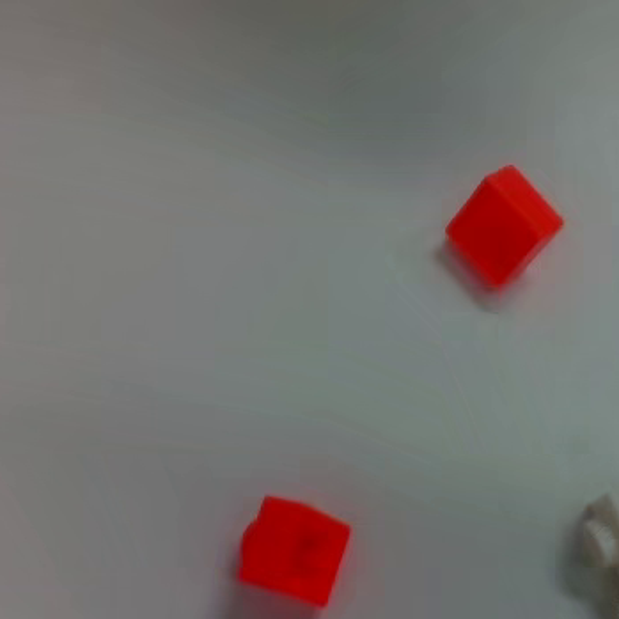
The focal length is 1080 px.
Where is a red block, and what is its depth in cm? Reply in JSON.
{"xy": [506, 222], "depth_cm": 19.9}
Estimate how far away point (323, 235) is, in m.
0.209
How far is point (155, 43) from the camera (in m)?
0.213
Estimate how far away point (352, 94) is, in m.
0.215
